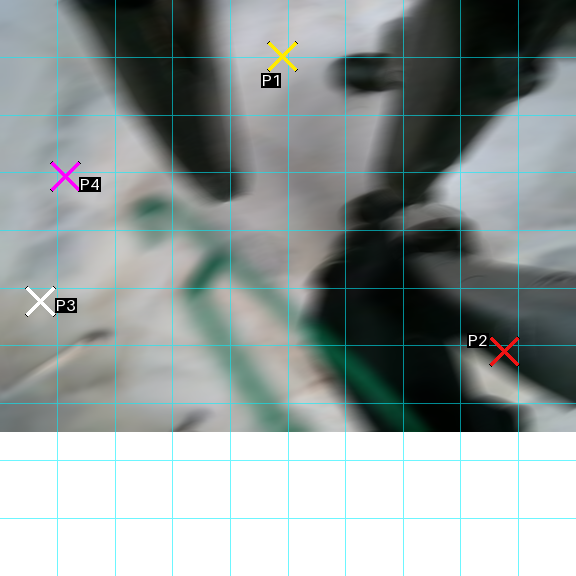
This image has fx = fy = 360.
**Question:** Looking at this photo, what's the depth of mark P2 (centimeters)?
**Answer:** 28.0 cm

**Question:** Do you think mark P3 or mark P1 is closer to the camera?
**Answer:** mark P1

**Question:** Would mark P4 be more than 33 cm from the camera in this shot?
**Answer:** yes

